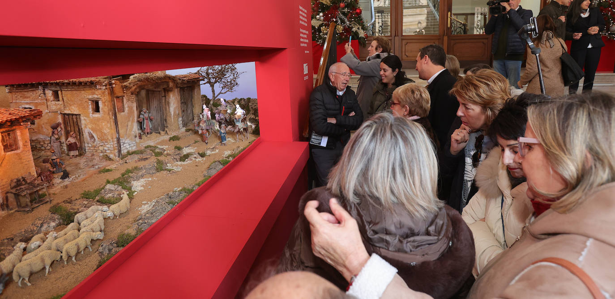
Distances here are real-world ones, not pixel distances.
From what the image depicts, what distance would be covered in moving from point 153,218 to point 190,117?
971 mm

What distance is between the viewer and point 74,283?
158 cm

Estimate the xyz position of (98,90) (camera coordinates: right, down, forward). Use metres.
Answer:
(-0.98, -0.28, 1.74)

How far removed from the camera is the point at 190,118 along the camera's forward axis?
293 cm

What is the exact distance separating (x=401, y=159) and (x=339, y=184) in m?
0.25

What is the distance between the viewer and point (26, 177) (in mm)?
1377

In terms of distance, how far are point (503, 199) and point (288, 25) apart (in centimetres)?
291

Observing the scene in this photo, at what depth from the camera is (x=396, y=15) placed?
34.0ft

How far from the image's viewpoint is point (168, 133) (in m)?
2.56

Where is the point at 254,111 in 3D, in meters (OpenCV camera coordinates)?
(-0.60, -0.43, 4.19)

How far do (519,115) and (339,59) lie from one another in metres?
9.09

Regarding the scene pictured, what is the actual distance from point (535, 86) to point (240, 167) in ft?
14.1

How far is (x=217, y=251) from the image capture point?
2.02 m

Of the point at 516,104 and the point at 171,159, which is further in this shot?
the point at 171,159

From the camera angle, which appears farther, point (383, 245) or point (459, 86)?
point (459, 86)

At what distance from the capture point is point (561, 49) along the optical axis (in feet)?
15.9

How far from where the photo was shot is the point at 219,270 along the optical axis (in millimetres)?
1845

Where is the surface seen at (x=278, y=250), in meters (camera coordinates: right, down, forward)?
(-0.26, 0.91, 3.33)

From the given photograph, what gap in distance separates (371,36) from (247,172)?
317 inches

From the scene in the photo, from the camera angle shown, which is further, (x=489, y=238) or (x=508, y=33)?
(x=508, y=33)

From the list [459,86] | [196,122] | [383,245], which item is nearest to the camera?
[383,245]

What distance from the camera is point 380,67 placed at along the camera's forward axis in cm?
496

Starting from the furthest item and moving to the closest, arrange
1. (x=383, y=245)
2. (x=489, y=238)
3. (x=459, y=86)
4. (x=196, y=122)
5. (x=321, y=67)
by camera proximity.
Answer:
1. (x=321, y=67)
2. (x=196, y=122)
3. (x=459, y=86)
4. (x=489, y=238)
5. (x=383, y=245)
